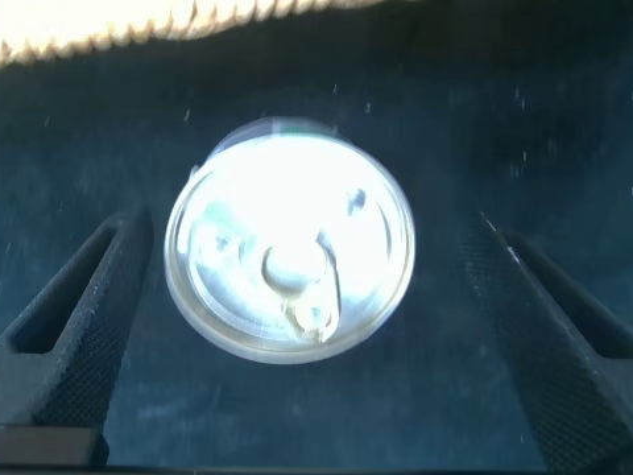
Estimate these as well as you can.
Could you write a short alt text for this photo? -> A shiny pull-tab can seen from above on a dark surface, with a black gripper finger on each side.
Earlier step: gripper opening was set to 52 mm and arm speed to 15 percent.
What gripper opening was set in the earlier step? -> 52 mm
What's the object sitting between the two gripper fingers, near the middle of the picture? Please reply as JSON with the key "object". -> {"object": "metal can with a pull tab"}
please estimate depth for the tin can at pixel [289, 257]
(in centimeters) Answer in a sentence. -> The camera is separated from the tin can at pixel [289, 257] by 10.3 centimetres.
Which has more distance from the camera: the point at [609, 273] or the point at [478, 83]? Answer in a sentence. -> Comparing the point at [609, 273] and the point at [478, 83], the more distant object is the point at [609, 273].
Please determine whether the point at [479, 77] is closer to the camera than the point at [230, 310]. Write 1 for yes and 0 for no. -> 0
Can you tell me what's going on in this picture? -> A gripper with two dark fingers is open around the bright lid of a metal can resting on a dark surface.
